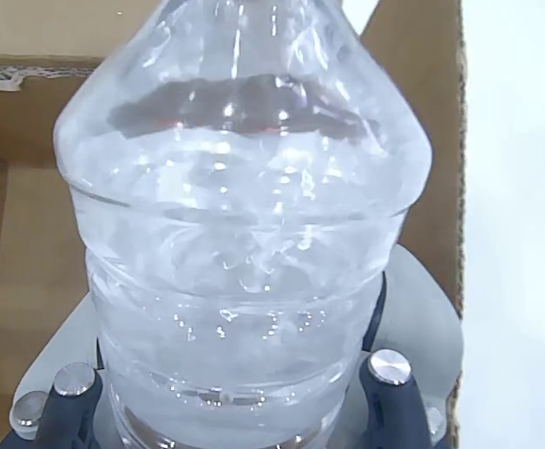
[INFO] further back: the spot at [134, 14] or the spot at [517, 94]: The spot at [517, 94].
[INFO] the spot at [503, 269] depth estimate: 42 centimetres.
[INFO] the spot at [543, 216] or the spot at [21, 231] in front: The spot at [21, 231].
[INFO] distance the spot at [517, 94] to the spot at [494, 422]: 32 centimetres.
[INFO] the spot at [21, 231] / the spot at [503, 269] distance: 46 centimetres.
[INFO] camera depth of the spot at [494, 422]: 40 centimetres.
